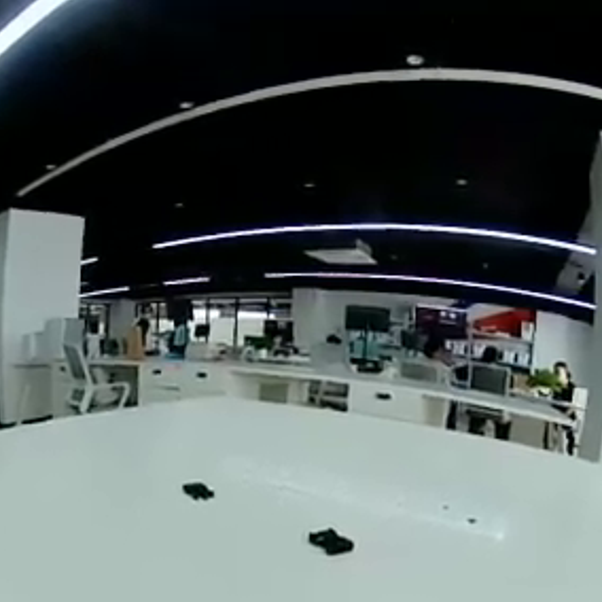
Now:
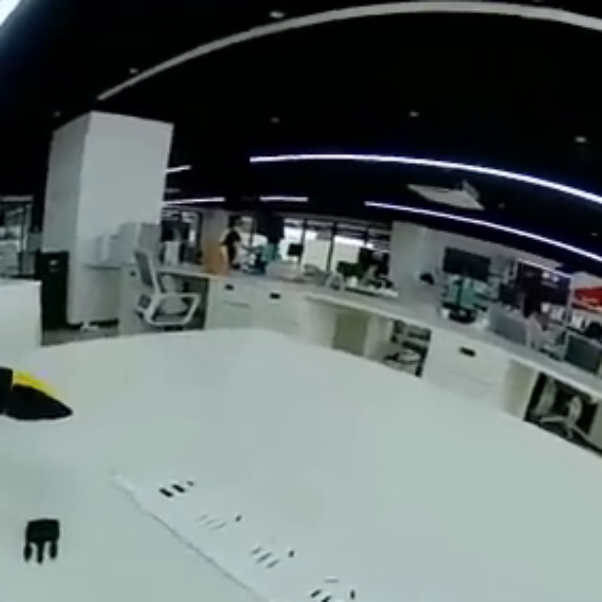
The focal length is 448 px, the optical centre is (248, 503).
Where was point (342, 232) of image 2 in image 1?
[244, 306]
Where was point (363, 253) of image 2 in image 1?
[267, 324]
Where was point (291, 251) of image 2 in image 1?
[198, 332]
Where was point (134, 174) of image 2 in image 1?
[52, 269]
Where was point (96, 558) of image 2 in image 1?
[236, 497]
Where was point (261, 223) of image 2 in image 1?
[169, 308]
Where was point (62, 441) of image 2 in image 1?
[154, 460]
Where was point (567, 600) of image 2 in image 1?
[493, 494]
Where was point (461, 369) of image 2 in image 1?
[381, 412]
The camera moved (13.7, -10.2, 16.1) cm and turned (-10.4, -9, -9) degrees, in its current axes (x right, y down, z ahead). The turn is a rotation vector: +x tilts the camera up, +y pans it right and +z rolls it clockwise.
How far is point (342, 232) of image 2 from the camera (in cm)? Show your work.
Match in image 1: (244, 306)
Lens distortion: too large to triangulate
Depth ≈ 453.3 cm
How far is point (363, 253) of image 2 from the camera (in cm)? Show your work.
Match in image 1: (267, 324)
Lens distortion: too large to triangulate
Depth ≈ 442.2 cm
